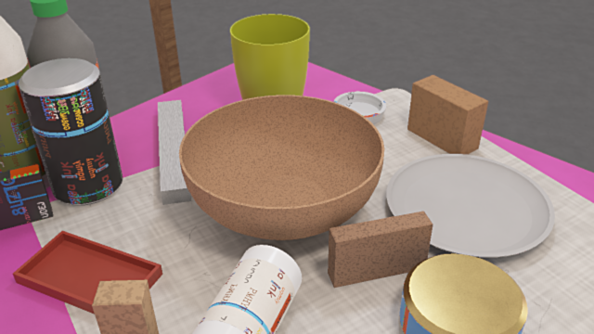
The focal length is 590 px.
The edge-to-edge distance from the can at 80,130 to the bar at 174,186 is 3.7 centimetres.
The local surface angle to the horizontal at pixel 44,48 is 62 degrees.
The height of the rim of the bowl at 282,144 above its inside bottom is 6.4 centimetres.
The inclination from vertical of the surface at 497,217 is 90 degrees.
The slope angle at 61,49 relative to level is 62 degrees.
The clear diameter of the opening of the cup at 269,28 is 8.1 centimetres.
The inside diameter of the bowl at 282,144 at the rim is 17.0 centimetres.
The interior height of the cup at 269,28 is 10.3 centimetres.
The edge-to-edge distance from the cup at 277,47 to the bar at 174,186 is 6.8 centimetres.
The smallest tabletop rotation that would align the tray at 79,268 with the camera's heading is 65 degrees.
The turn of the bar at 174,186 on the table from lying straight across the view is 78 degrees.
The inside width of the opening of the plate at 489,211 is 13.8 centimetres.
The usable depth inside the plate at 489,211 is 1.0 centimetres.
